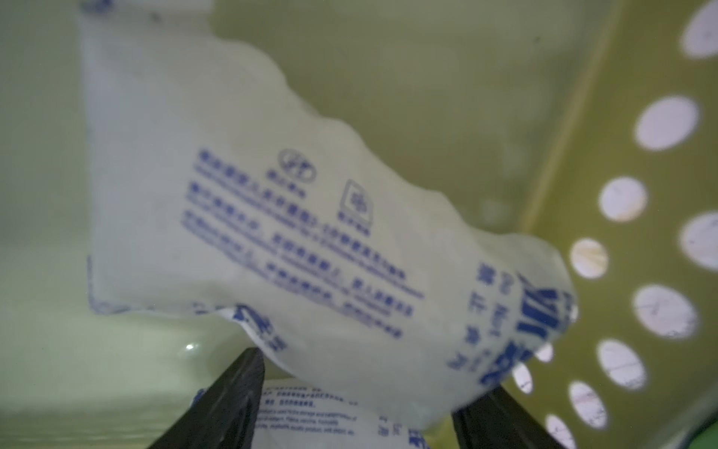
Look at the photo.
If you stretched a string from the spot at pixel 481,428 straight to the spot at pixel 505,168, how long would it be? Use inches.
I'd say 2.8 inches.
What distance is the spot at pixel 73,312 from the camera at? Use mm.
It's 87 millimetres away.
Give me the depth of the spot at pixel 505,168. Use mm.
About 73 millimetres.
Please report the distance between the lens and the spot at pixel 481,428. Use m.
Its depth is about 0.073 metres.
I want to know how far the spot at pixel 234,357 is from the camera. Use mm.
Roughly 102 millimetres.
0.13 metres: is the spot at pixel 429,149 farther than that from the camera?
no
